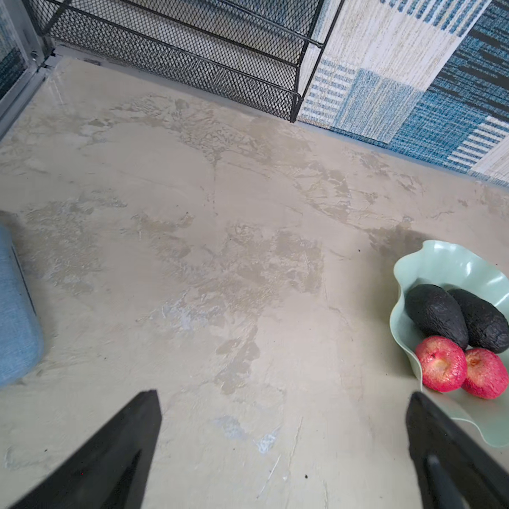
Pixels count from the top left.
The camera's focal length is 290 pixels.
### To move the dark avocado seen at <431, 306> onto the spot where the fruit bowl seen at <445, 264> is, which way and how far in camera left/right, up/down and forward/back?
A: right by 44 mm / down by 49 mm / forward by 43 mm
B: left by 44 mm / down by 49 mm / forward by 43 mm
C: left by 44 mm / up by 49 mm / forward by 43 mm
D: right by 44 mm / up by 49 mm / forward by 43 mm
D

### Is the dark avocado broader than 100 mm?
A: No
B: Yes
A

### Picture the camera frozen in place: which way must the red apple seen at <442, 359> move to reach the horizontal centre of the image?
A: left
B: right
A

### For reaching the fruit bowl seen at <445, 264>, does the red apple go up or down in the picture?
A: down
B: up
B

